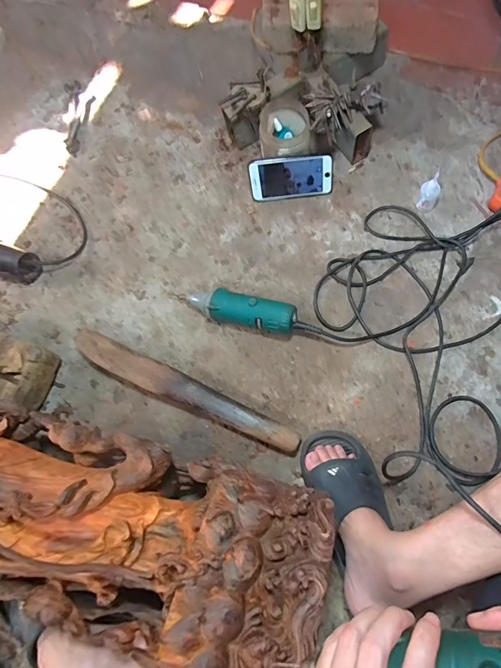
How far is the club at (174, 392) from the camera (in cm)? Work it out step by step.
Edges: (73, 340), (299, 447)
Real size across the view ≈ 40.3 cm
Size in pixels = √((299 − 73)² + (447 − 340)²) = 250 px
Focal length ≈ 370 px
Distance from the camera = focal length × real size / size in pixels = 370 × 40.3 / 250 = 59.6 cm
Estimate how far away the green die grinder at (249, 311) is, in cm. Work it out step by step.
Edges: (178, 298), (311, 325)
Real size across the view ≈ 23.1 cm
Size in pixels = √((311 − 178)² + (325 − 298)²) = 136 px
Distance from the camera = focal length × real size / size in pixels = 370 × 23.1 / 136 = 62.8 cm
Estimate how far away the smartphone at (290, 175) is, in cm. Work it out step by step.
Edges: (249, 181), (333, 171)
Real size across the view ≈ 16.5 cm
Size in pixels = √((333 − 249)² + (181 − 171)²) = 85 px
Distance from the camera = focal length × real size / size in pixels = 370 × 16.5 / 85 = 71.8 cm
